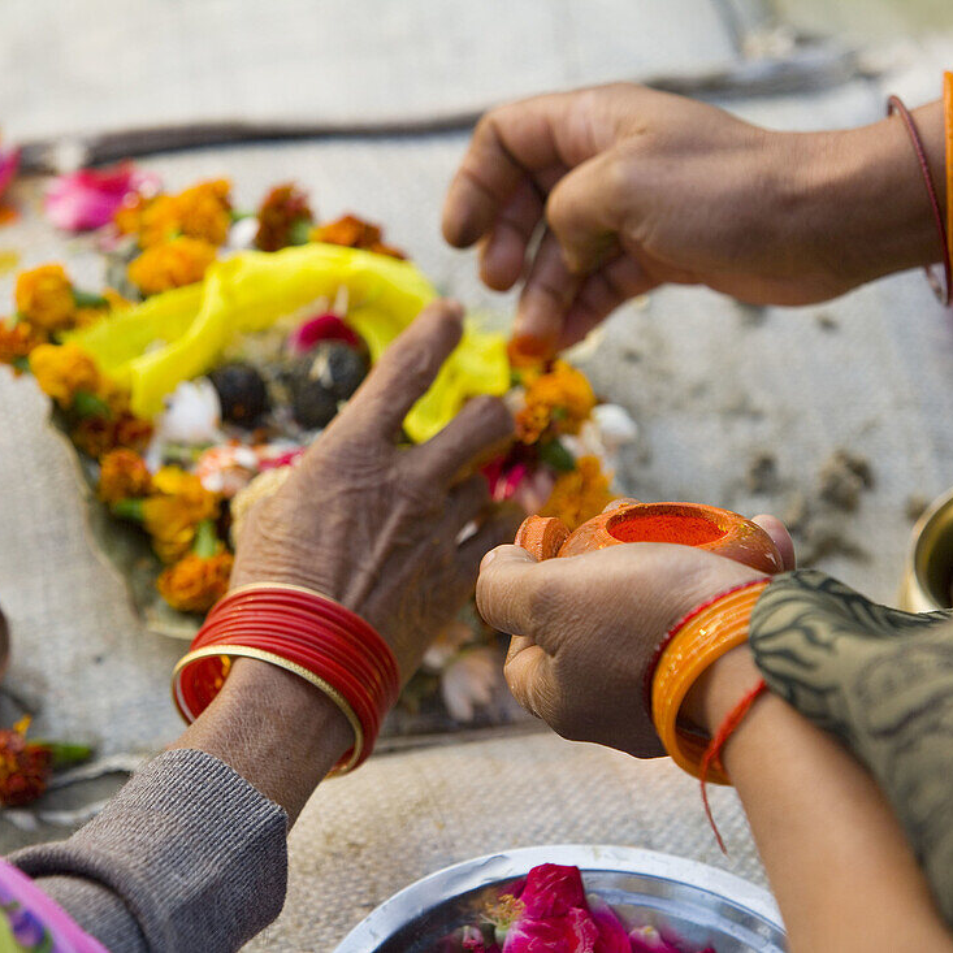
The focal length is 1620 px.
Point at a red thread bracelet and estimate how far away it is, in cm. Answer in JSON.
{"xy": [935, 200], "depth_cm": 58.8}
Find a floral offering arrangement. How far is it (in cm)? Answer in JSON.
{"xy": [258, 371], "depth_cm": 71.9}
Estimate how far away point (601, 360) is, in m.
0.827
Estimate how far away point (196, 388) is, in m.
0.713
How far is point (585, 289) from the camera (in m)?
0.721
